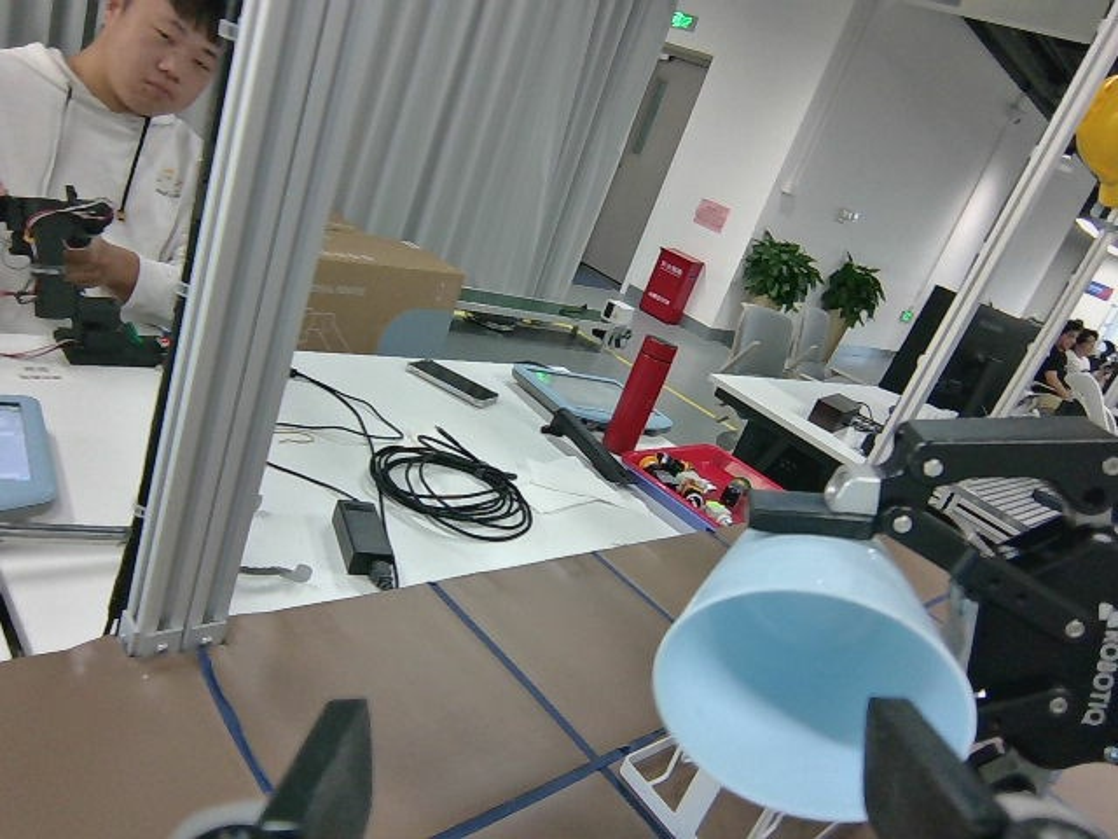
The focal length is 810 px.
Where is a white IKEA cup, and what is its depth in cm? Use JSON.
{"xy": [806, 628], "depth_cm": 26.7}
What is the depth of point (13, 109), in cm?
128.1
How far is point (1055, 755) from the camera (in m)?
0.269
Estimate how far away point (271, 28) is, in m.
0.413
